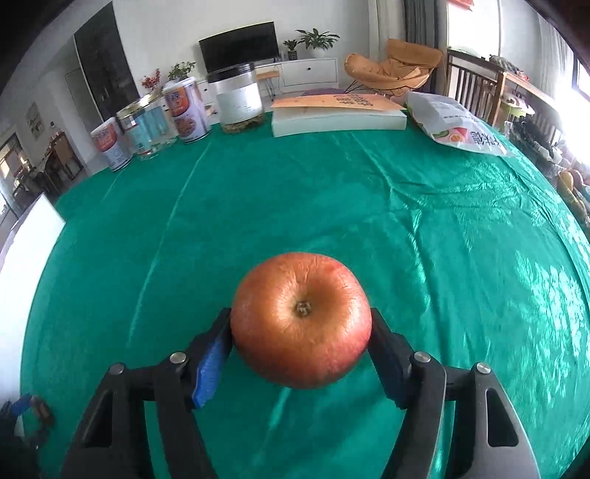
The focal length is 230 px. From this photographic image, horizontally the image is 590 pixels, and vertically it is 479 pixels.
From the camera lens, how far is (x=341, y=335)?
0.264ft

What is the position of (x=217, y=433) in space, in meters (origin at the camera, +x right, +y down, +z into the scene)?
(-0.051, 0.112, 0.102)

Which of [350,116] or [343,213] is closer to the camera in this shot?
[343,213]

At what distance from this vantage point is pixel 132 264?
191 millimetres

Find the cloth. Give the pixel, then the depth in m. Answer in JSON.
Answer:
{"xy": [332, 192], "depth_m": 0.213}

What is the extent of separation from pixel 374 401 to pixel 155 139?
494 mm

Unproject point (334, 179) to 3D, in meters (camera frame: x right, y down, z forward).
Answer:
(0.037, -0.077, 0.225)

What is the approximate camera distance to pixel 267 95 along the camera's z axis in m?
2.064

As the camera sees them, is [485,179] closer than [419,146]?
Yes

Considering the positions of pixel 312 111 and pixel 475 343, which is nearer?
pixel 475 343

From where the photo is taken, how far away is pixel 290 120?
0.932ft

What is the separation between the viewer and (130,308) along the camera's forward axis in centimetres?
16.1

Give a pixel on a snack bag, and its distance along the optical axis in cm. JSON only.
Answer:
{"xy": [457, 125], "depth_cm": 22.7}

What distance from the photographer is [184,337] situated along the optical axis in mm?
143

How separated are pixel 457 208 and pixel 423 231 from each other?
0.059 m

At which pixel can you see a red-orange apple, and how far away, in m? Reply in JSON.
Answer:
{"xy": [301, 324], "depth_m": 0.083}

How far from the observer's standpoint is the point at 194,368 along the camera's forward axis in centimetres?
6.6

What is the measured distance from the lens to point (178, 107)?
28.9cm

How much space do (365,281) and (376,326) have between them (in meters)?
0.064

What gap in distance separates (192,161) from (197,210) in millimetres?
132

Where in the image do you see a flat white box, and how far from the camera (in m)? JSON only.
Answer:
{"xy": [337, 118], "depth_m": 0.280}
